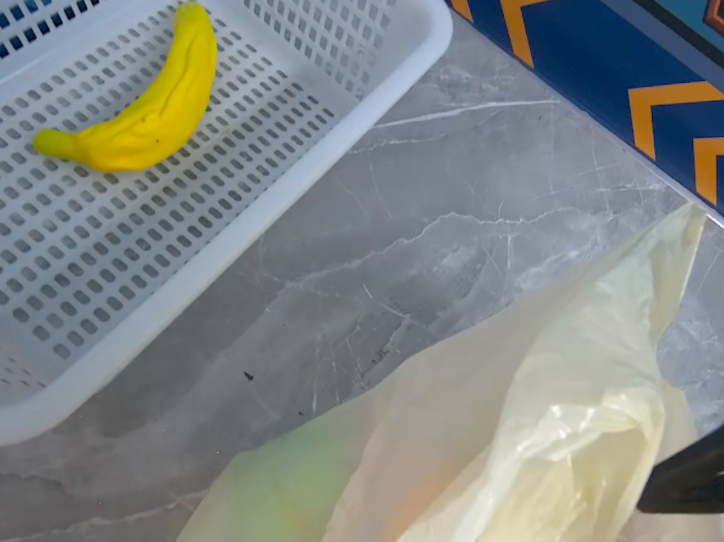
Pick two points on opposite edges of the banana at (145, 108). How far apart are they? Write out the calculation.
Real size ~ 12.5 cm
Edge pixels: (83, 164), (217, 45)
Size in the image = sqrt((217 - 83)**2 + (164 - 45)**2) = 179 px
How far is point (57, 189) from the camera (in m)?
0.323
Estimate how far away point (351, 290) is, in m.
0.360
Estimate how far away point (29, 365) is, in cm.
28.1
